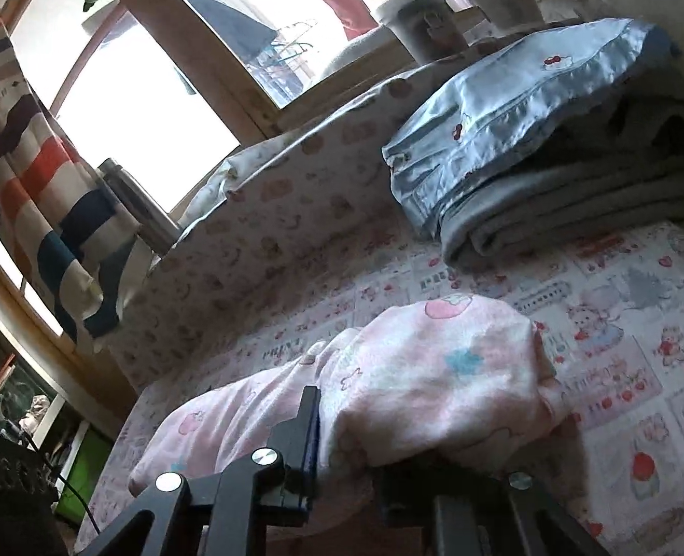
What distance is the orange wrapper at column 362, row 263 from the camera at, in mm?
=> No orange wrapper in this image.
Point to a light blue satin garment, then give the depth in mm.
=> column 526, row 114, 184 mm
